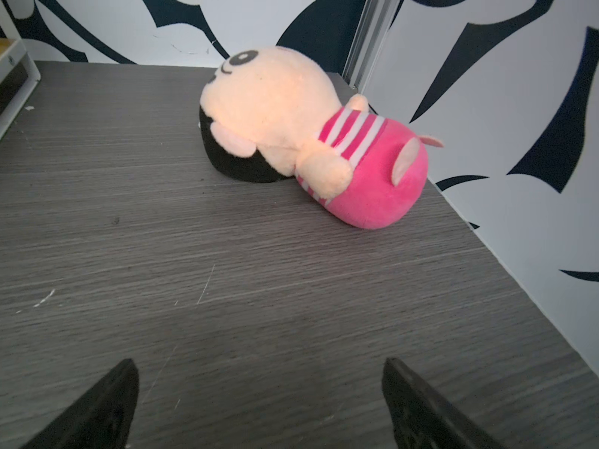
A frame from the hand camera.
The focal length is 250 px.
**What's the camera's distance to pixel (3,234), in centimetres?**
roughly 13.9 cm

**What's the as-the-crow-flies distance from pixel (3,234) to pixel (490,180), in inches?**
roughly 17.3 in

